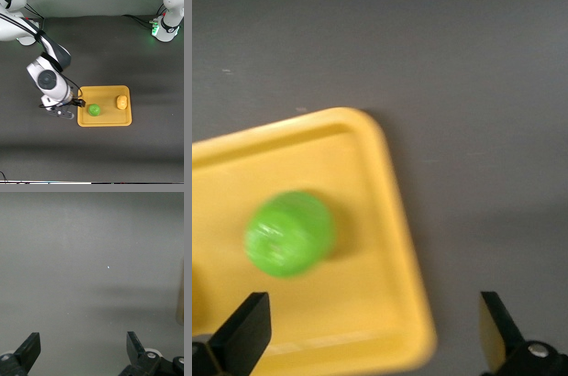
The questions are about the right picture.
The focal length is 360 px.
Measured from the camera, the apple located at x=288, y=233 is 278 millimeters away.
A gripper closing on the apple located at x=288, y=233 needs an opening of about 79 millimeters.
